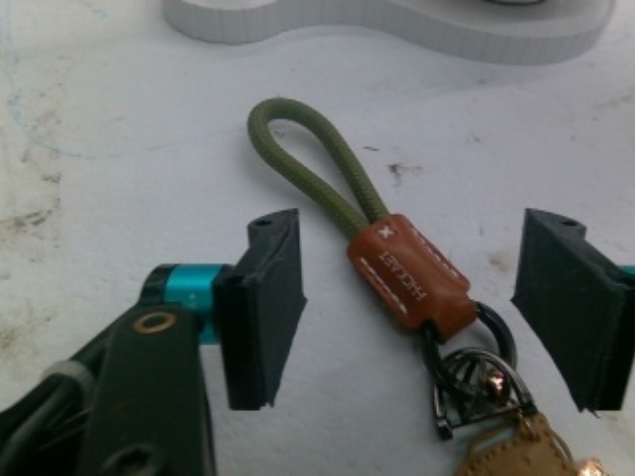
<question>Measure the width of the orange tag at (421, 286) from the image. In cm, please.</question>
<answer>2.2cm</answer>
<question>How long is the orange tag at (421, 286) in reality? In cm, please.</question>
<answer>4.0cm</answer>
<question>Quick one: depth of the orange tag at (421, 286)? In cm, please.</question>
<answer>11.7cm</answer>
